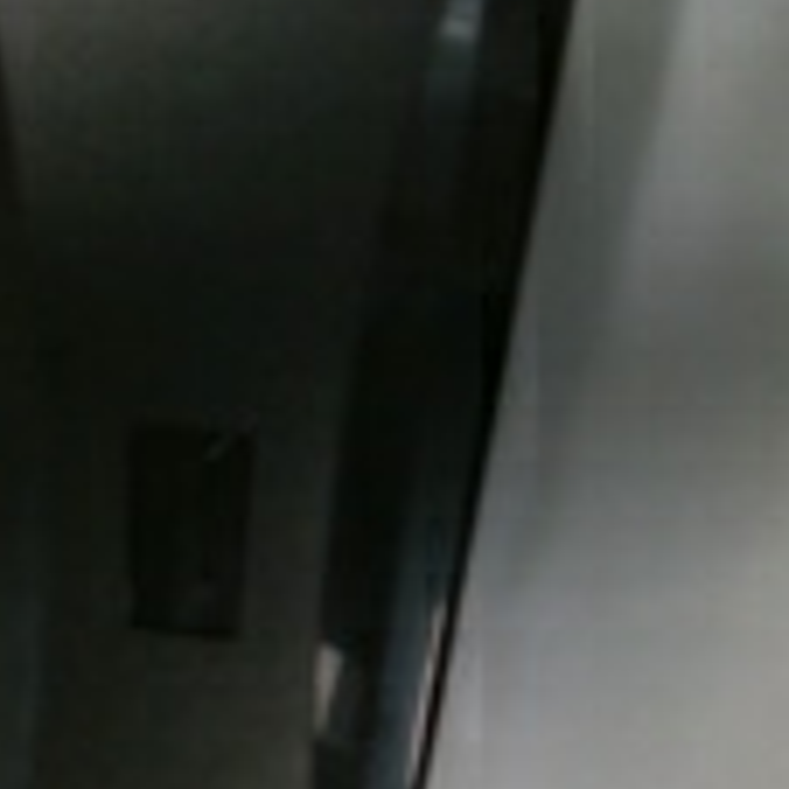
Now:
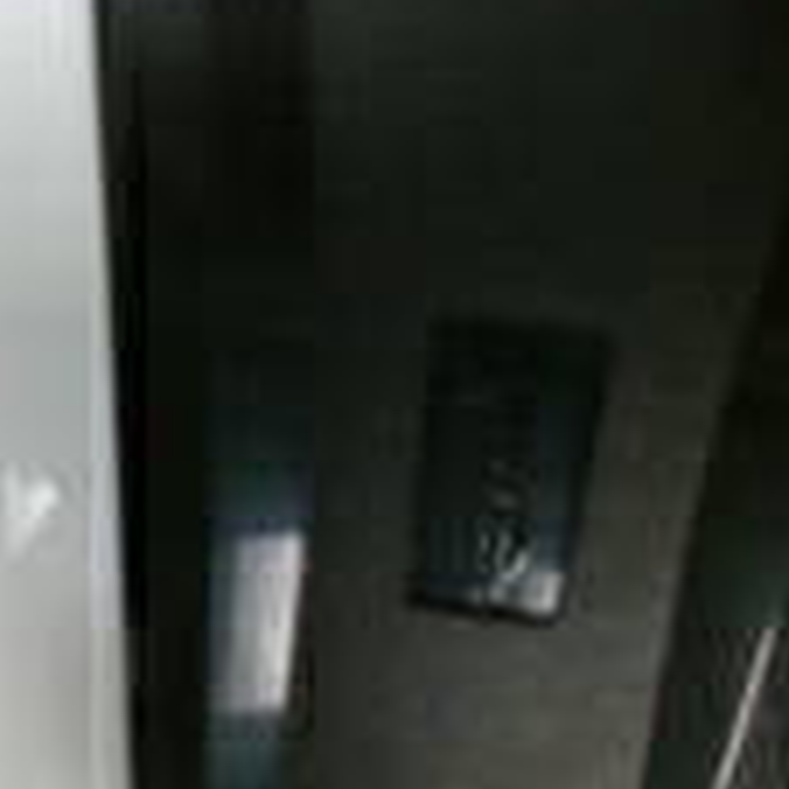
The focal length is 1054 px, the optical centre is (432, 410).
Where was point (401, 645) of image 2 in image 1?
[124, 659]
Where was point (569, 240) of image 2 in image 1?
[217, 371]
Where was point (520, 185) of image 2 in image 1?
[180, 334]
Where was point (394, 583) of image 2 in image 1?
[115, 612]
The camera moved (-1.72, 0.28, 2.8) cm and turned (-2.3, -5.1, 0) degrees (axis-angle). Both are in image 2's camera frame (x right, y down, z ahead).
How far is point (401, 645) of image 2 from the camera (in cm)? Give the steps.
Match in image 1: (124, 659)
Lens distortion: small
Without the rotation = (124, 659) rotated by (2.3, 5.1, 0) degrees = (226, 610)
Disparity in x = 226 - 401 = -175 px
Pixels from centre = 226 - 432 = -206 px
Depth = (focal length * move right - pixels from centre * move ahead) / disparity = (1054 * (-1.72) - (-206) * 2.8) / (-175) = (-1812.88 - (-576.8)) / (-175) = -1236.08 / (-175) = 7.1 cm
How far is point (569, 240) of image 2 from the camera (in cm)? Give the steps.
Match in image 1: (217, 371)
Lens distortion: small
Without the rotation = (217, 371) rotated by (2.3, 5.1, 0) degrees = (313, 329)
Disparity in x = 313 - 569 = -256 px
Pixels from centre = 313 - 432 = -119 px
Depth = (focal length * move right - pixels from centre * move ahead) / disparity = (1054 * (-1.72) - (-119) * 2.8) / (-256) = (-1812.88 - (-333.2)) / (-256) = -1479.68 / (-256) = 5.8 cm
